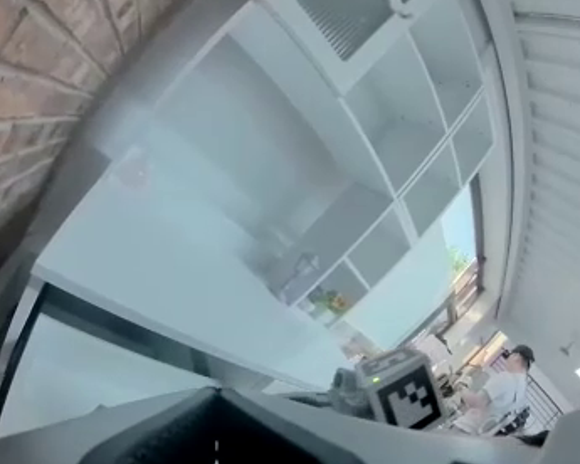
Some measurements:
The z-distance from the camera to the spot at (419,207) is one thousand one hundred twenty-three millimetres.
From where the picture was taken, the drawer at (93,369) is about two hundred seventy-three millimetres away.
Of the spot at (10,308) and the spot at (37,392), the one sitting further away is the spot at (10,308).
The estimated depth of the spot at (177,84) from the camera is four hundred fifty-five millimetres.
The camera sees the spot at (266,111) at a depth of eight hundred fifty-four millimetres.
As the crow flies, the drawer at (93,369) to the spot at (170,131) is seven hundred five millimetres.
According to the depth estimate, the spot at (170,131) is seven hundred twenty-three millimetres from the camera.
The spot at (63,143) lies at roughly four hundred fifty-one millimetres from the camera.
